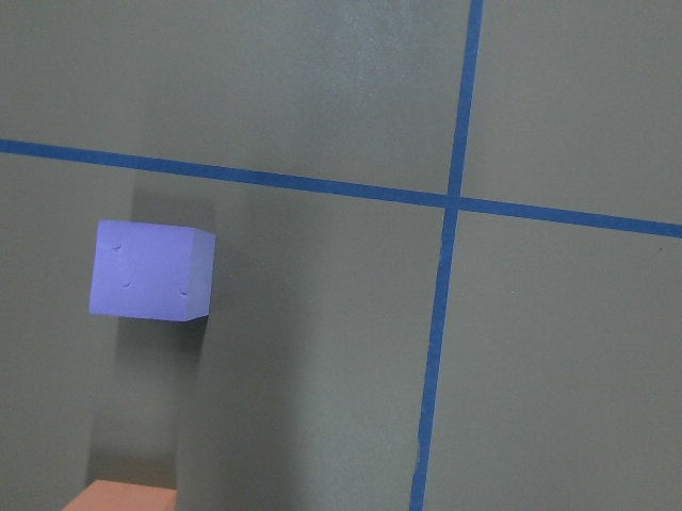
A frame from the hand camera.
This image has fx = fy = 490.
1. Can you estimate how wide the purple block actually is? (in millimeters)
79 millimetres
